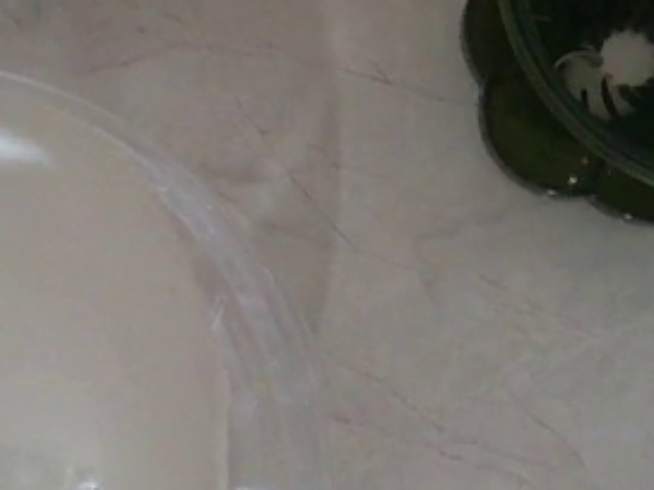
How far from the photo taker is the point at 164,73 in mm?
287

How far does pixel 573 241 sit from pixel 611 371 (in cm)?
3.8

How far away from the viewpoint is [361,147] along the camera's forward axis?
0.936 feet

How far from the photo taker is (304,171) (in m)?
0.284

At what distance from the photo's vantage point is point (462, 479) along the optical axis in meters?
0.275

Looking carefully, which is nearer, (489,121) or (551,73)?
(551,73)

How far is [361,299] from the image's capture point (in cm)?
28.0

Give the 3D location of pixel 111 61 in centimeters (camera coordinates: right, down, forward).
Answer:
(-6.6, -5.7, 28.8)

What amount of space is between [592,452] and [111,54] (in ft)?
0.604

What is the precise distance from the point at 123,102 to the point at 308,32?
6.0 centimetres

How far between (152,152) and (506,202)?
0.105 m

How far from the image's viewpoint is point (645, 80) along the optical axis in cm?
28.6

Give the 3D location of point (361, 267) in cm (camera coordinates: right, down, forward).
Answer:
(1.0, 0.7, 28.1)

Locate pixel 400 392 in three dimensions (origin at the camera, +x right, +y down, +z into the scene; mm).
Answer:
(21, 43, 278)

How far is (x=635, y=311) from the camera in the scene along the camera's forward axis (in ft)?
0.921

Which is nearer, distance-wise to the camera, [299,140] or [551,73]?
[551,73]

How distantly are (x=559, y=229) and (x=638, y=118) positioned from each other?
37 millimetres

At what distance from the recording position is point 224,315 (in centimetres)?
27.6

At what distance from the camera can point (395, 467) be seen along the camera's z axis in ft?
0.903

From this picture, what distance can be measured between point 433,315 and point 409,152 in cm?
4.9

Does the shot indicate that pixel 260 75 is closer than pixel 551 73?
No
